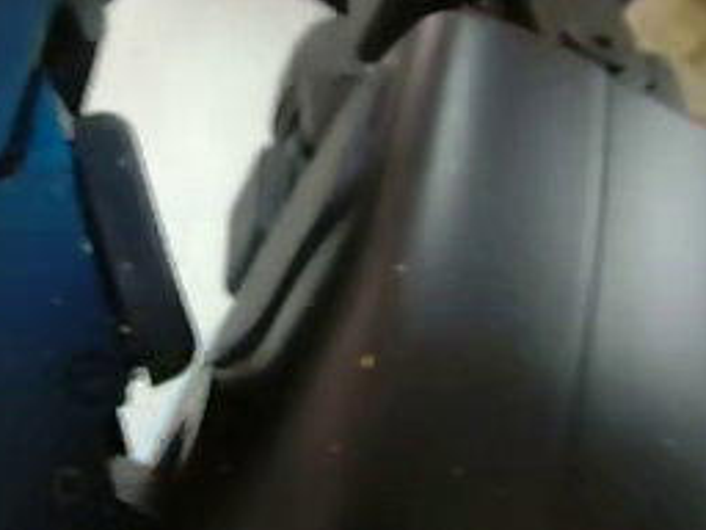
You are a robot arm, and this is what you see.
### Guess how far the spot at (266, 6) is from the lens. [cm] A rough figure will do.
About 45 cm.

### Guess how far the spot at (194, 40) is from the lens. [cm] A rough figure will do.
About 38 cm.

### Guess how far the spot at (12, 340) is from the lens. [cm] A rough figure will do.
About 7 cm.

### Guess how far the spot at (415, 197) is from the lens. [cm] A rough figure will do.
About 6 cm.

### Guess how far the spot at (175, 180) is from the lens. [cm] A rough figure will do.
About 30 cm.

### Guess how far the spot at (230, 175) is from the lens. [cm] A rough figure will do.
About 32 cm.

